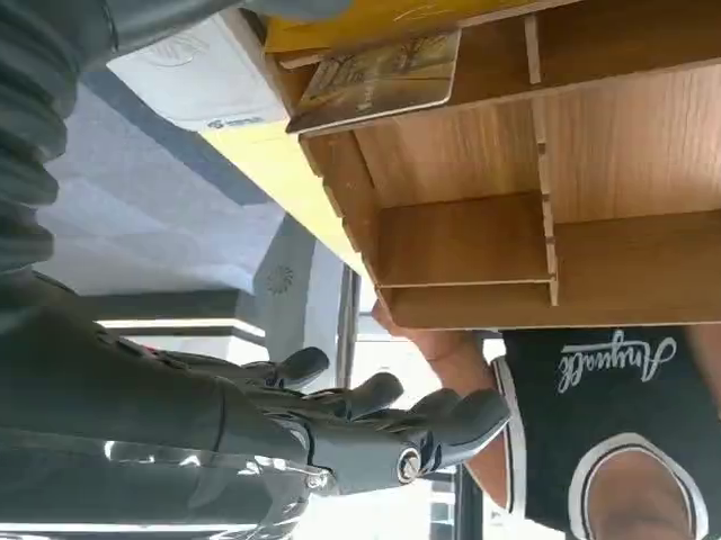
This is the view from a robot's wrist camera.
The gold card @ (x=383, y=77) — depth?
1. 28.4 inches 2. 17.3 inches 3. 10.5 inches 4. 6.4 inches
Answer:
4.
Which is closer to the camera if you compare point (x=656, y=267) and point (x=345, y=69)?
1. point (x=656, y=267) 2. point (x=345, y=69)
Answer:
2.
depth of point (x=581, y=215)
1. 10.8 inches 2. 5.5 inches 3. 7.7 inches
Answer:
1.
